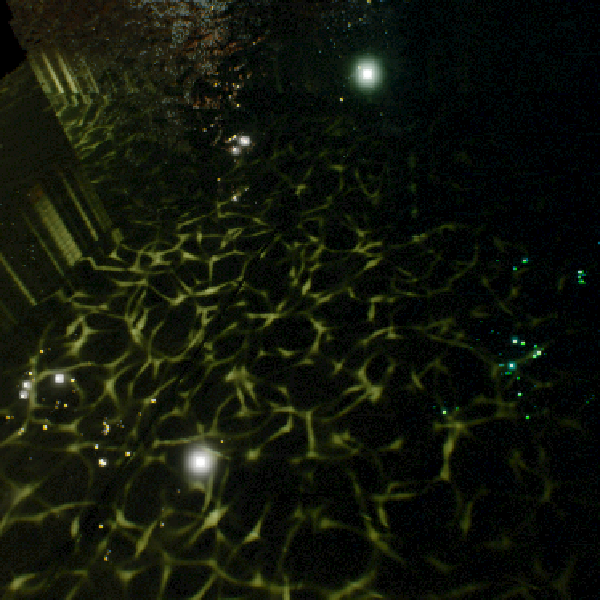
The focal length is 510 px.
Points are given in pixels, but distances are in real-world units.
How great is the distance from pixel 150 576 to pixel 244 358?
2.87m

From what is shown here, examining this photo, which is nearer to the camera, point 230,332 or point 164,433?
point 164,433

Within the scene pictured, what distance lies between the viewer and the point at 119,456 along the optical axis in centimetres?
657

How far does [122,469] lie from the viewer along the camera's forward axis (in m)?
6.56

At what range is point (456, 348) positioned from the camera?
7.24 m

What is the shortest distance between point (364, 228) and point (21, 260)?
18.2ft

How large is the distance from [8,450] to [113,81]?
32.1 feet

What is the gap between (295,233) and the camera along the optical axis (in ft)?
29.8

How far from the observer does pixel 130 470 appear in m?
6.54

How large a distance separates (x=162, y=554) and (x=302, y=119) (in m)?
8.28

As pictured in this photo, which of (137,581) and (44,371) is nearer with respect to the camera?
(137,581)

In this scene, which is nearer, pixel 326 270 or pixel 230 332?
pixel 230 332

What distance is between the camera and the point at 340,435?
6.59 m

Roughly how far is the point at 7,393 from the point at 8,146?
11.2ft

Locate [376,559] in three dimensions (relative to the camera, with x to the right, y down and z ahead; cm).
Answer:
(71, 251, 557)

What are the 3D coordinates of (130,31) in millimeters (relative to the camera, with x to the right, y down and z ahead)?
(-3979, -6358, 11083)

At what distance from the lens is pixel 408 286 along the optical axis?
26.6ft

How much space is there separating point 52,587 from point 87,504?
2.81 feet

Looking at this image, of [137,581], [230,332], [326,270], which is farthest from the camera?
[326,270]

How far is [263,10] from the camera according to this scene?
377 inches

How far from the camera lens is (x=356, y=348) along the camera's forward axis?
7480mm

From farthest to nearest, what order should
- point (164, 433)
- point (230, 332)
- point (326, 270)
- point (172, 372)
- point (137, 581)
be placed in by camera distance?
point (326, 270)
point (230, 332)
point (172, 372)
point (164, 433)
point (137, 581)

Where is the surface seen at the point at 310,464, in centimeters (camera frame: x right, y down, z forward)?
(9, 186, 629)
